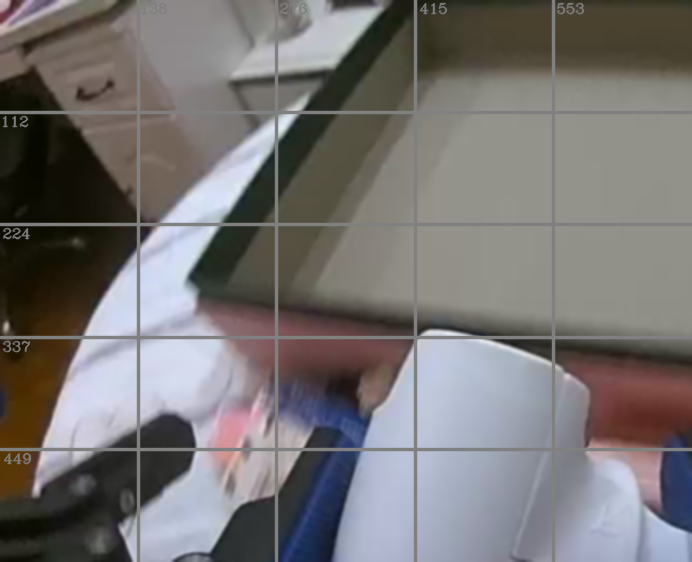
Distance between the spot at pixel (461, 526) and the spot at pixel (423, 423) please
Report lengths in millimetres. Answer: 15 millimeters.
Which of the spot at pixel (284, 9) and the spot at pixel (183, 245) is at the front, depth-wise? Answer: The spot at pixel (183, 245).
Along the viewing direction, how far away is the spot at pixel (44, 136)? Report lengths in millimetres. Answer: 1677 millimeters.
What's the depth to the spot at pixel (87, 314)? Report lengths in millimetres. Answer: 1659 millimeters.
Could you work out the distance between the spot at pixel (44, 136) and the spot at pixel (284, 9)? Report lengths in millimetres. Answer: 916 millimeters.
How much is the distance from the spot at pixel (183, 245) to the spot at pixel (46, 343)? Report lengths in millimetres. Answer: 1488 millimeters.
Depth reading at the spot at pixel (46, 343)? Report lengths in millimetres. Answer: 1655 millimeters.
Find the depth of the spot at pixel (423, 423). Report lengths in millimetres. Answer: 88 millimeters.
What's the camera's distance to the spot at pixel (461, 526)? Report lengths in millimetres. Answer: 83 millimeters.
